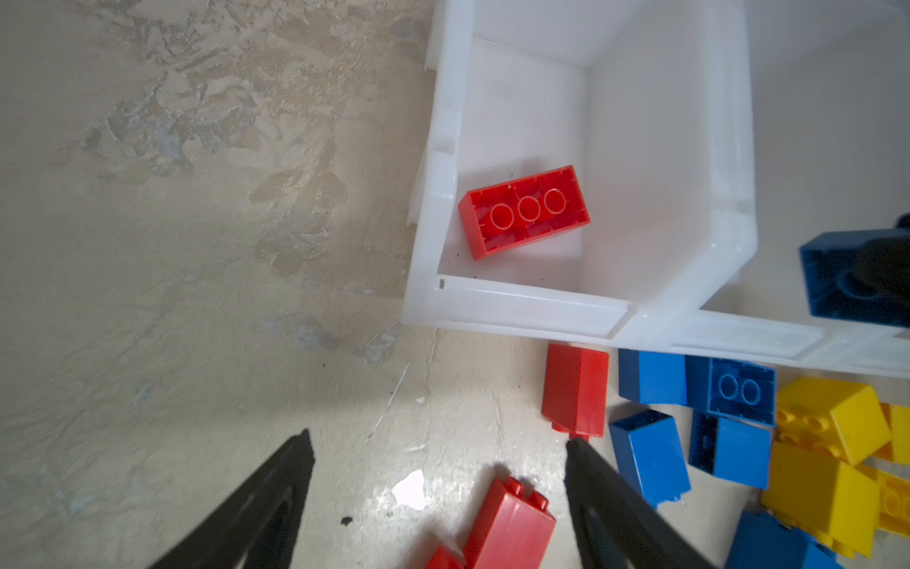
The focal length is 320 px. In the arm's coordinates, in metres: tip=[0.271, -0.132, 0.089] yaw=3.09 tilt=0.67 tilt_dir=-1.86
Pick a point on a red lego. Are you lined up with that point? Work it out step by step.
Red lego: pixel (532, 208)
Spot straight below the gripper: (410, 408)
Gap right in the picture ≈ 0.062 m
Gap up in the picture ≈ 0.098 m
Picture right, in the arm's axes = (cos(yaw), sin(yaw)) = (cos(3.09), sin(3.09)) = (-0.999, 0.052)
Picture up, in the arm's axes = (-sin(yaw), cos(yaw)) = (-0.052, -0.999)
Move = gap right · picture right + gap up · picture up = 0.062 · (-0.999, 0.052) + 0.098 · (-0.052, -0.999) = (-0.067, -0.095) m
Goal = tip + move = (0.271, -0.132) + (-0.067, -0.095) = (0.204, -0.227) m
Length of the move = √((-0.067)² + (-0.095)²) = 0.116 m
Lined up (within 0.02 m)? 0.116 ≥ 0.02, so no
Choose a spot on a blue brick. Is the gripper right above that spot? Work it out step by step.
Blue brick: pixel (646, 435)
Spot straight below the gripper: (410, 408)
Gap right in the picture ≈ 0.131 m
Gap up in the picture ≈ -0.016 m
Picture right, in the arm's axes = (cos(yaw), sin(yaw)) = (cos(3.09), sin(3.09)) = (-0.999, 0.052)
Picture up, in the arm's axes = (-sin(yaw), cos(yaw)) = (-0.052, -0.999)
Move = gap right · picture right + gap up · picture up = 0.131 · (-0.999, 0.052) + (-0.016) · (-0.052, -0.999) = (-0.130, 0.023) m
Goal = tip + move = (0.271, -0.132) + (-0.130, 0.023) = (0.141, -0.109) m
Length of the move = √((-0.130)² + 0.023²) = 0.132 m
Lined up (within 0.02 m)? 0.132 ≥ 0.02, so no
